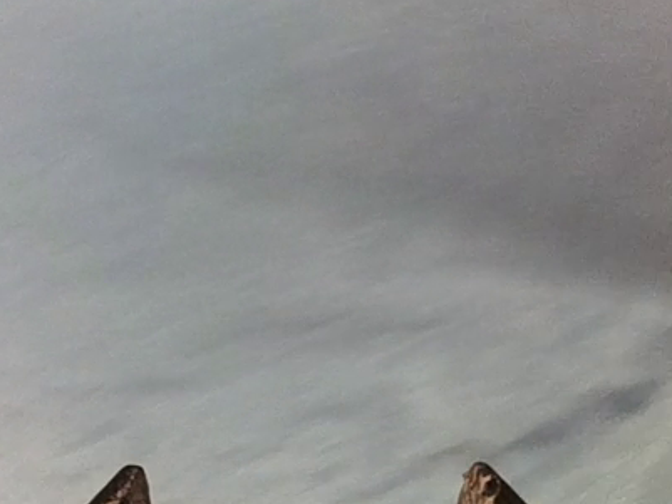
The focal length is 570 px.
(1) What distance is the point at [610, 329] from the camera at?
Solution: It's about 15.7 centimetres away.
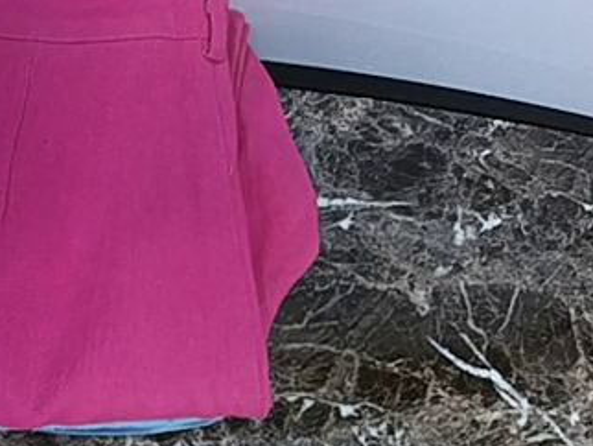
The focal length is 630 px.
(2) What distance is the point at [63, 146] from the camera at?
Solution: It's about 28.3 centimetres away.
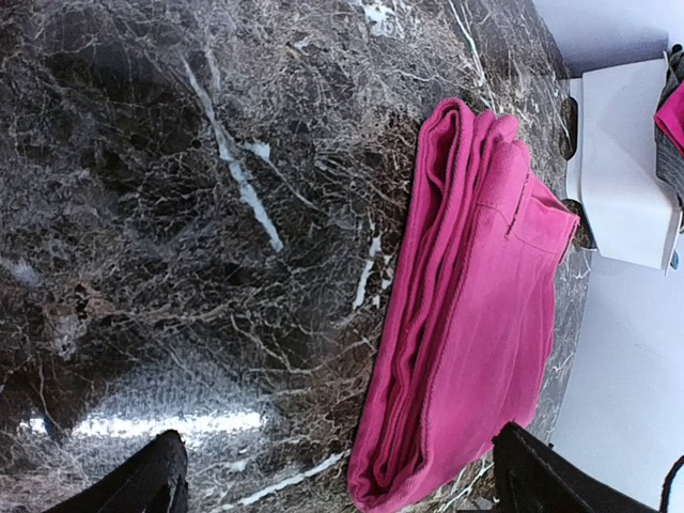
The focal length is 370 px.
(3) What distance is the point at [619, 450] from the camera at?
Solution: It's about 55.6 centimetres away.
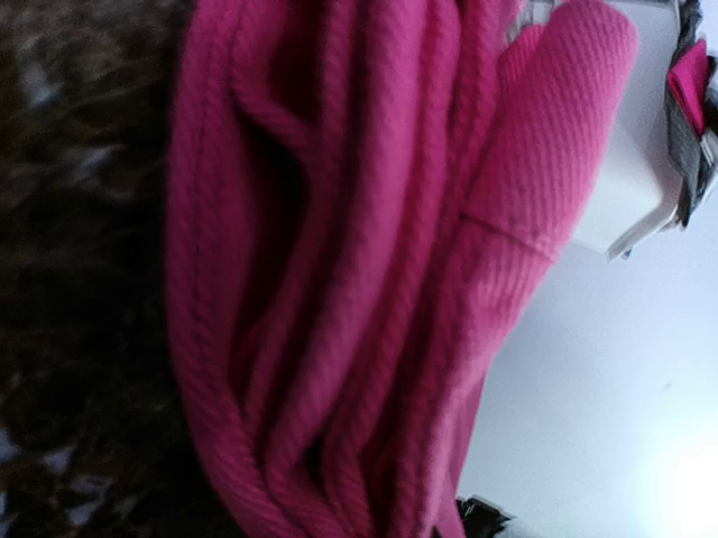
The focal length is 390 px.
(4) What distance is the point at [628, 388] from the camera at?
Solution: It's about 57.8 centimetres away.
